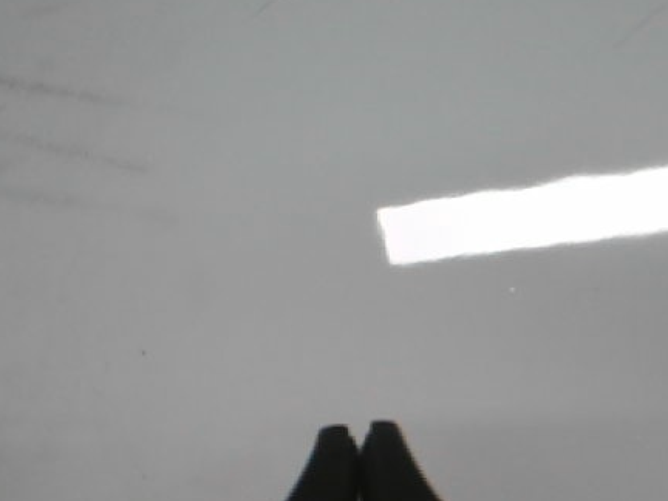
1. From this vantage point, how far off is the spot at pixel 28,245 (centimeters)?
27.4cm
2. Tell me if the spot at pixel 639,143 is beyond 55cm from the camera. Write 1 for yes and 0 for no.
0
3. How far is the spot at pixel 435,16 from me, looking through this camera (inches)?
10.2in
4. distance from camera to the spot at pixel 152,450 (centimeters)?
22.9cm
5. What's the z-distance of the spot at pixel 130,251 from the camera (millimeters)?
260mm
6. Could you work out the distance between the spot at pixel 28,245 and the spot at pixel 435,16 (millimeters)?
163mm
